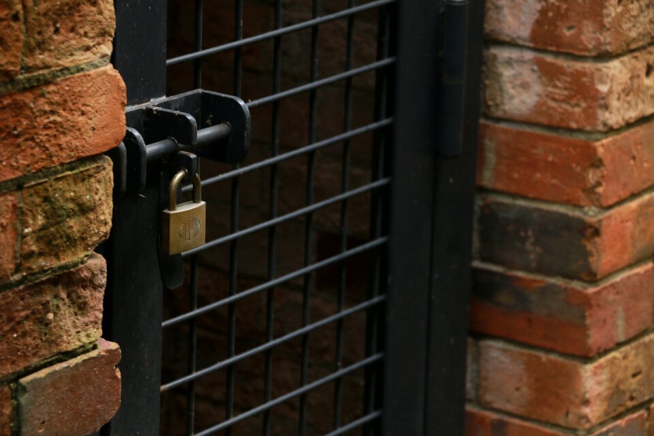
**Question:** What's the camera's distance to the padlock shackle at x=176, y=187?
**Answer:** 1.6 meters

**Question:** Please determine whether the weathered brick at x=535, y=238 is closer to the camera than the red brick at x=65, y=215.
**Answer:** no

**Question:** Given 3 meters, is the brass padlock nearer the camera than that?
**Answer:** yes

